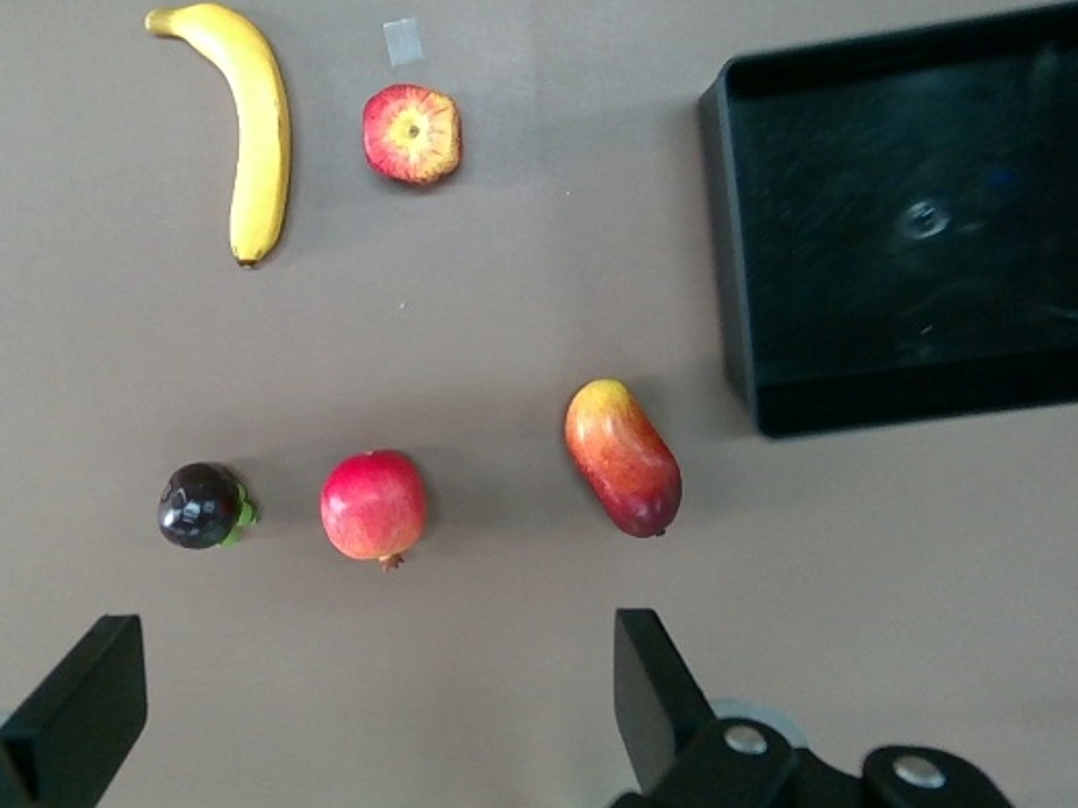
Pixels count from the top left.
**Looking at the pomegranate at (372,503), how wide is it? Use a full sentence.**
A grasp on the pomegranate at (372,503) requires a jaw opening of about 7.5 centimeters.

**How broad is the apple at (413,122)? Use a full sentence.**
The estimated width of the apple at (413,122) is 6.3 centimeters.

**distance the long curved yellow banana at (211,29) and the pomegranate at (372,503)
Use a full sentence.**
From the long curved yellow banana at (211,29) to the pomegranate at (372,503) it is 34.6 centimeters.

